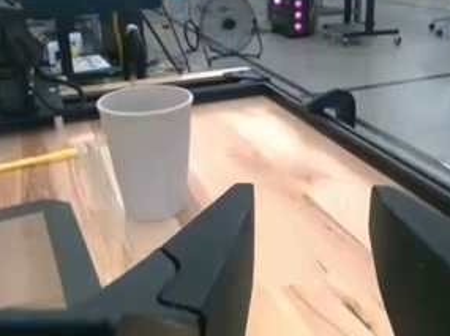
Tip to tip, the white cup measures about 124 mm.
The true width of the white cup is 67 mm.
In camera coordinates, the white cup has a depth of 425 mm.
